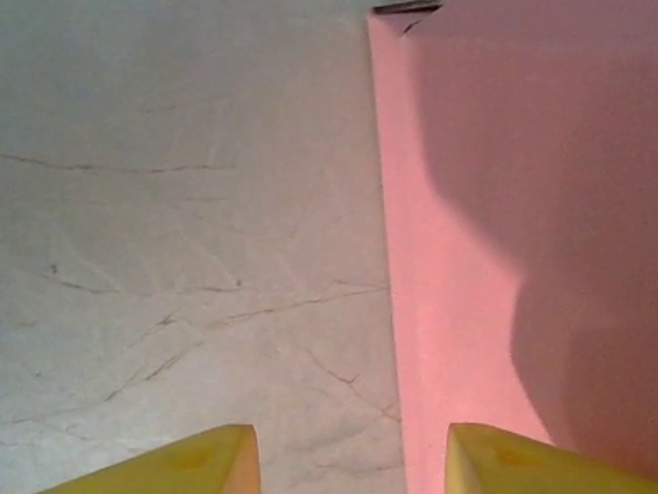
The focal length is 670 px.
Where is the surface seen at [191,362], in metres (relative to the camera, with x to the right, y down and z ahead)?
(-0.029, 0.025, 0.144)

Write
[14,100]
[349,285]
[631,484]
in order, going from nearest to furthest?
[631,484] < [14,100] < [349,285]

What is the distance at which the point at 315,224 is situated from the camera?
14.8cm

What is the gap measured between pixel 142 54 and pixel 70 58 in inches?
0.50

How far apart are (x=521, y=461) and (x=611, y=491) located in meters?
0.011

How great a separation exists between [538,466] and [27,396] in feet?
0.322

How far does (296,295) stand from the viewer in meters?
0.151

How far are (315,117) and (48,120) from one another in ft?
0.173

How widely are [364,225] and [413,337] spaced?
0.028m

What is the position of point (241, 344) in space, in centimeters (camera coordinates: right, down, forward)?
(-1.9, 2.1, 14.8)

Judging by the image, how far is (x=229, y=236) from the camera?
0.458ft

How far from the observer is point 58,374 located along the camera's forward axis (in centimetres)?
13.2

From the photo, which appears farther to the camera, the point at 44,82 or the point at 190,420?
the point at 190,420

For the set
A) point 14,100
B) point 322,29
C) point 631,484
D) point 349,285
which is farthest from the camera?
point 349,285

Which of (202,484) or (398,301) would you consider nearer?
(202,484)

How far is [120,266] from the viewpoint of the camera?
131 mm

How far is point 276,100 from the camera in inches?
5.36

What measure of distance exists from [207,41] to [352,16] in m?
0.032

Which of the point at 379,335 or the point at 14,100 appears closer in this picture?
the point at 14,100

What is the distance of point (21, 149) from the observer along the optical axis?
0.386ft

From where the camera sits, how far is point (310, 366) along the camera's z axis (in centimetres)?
15.8

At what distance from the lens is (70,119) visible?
0.392 feet

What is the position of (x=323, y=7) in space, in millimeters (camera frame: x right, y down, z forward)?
(-1, -50, 135)
